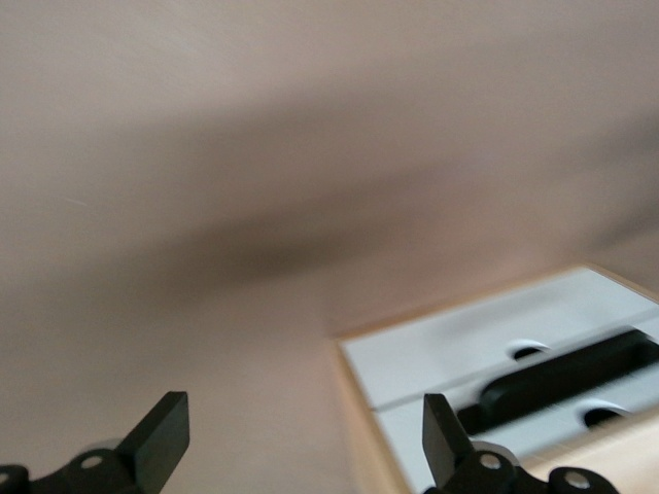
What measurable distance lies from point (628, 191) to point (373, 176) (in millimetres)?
325

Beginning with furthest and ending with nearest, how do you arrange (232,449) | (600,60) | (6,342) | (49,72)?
1. (232,449)
2. (600,60)
3. (6,342)
4. (49,72)

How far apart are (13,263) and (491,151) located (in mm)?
436

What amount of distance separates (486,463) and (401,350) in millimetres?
320

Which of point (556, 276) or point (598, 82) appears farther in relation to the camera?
point (556, 276)

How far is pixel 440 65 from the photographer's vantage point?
13.64 inches

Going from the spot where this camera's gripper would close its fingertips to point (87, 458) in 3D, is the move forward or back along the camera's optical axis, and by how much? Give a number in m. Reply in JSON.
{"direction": "back", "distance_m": 0.060}

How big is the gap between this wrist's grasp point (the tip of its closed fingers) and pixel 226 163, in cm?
22.9

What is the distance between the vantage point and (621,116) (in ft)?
1.377

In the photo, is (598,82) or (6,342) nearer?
(6,342)

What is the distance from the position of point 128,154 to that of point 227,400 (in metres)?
0.267

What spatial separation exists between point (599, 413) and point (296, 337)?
0.278 metres

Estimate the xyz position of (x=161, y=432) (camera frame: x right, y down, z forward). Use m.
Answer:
(-0.055, 0.058, 0.127)

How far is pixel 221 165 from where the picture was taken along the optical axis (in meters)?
0.332

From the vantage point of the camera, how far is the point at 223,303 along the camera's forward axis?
38.2 cm

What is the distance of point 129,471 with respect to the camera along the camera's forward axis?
108mm

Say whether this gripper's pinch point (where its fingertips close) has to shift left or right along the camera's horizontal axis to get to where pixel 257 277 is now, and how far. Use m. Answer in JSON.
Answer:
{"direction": "left", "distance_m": 0.061}

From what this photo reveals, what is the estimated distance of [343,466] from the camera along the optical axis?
51.6 centimetres

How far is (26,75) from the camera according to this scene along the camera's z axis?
10.76 inches

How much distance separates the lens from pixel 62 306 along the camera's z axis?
1.121 feet

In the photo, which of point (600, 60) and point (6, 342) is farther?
point (600, 60)

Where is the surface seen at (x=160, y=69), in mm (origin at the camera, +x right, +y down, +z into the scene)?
(-128, -135, 293)

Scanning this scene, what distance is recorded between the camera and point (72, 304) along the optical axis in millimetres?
343

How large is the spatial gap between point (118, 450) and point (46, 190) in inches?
10.54

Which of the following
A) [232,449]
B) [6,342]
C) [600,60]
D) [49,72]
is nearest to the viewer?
[49,72]

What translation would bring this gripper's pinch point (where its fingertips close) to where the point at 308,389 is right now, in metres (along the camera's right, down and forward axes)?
(-0.017, 0.094, 0.286)

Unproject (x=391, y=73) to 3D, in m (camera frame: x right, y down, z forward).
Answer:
(0.050, -0.152, 0.339)
